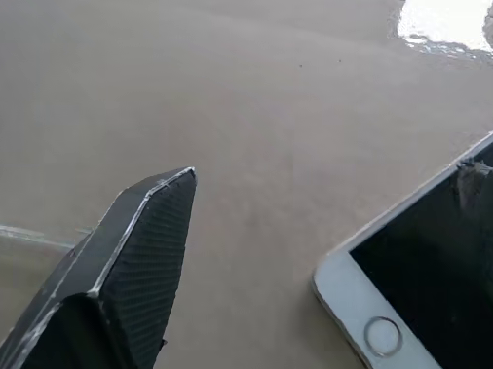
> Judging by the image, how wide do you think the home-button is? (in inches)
0.4
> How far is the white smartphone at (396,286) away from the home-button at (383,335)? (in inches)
0.6
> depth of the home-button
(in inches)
4.5
